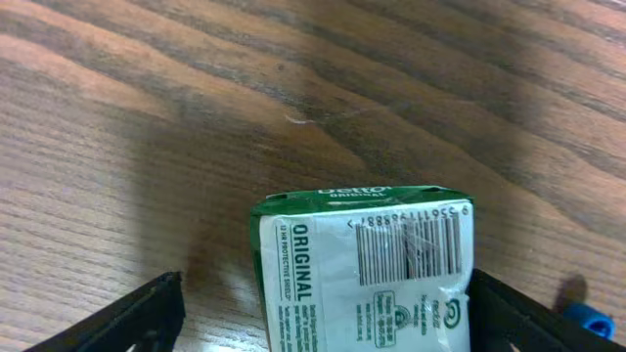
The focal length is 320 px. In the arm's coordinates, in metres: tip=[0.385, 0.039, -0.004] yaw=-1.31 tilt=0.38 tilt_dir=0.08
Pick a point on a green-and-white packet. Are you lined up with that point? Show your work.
Green-and-white packet: pixel (367, 265)
Going straight down, the gripper lands at: (312, 288)
Offset right in the image ≈ 0.010 m
Offset up in the image ≈ 0.015 m
Image right, in the arm's axes = (cos(yaw), sin(yaw)) = (cos(-1.31), sin(-1.31)) = (0.258, -0.966)
Image up, in the arm's axes = (-sin(yaw), cos(yaw)) = (0.966, 0.258)
Move = offset right × image right + offset up × image up = 0.010 × (0.258, -0.966) + 0.015 × (0.966, 0.258) = (0.017, -0.006) m
Target = tip + move = (0.385, 0.039) + (0.017, -0.006) = (0.402, 0.033) m
Length of the move = √(0.017² + (-0.006)²) = 0.018 m
Lined up (within 0.02 m)? 0.018 < 0.02, so yes
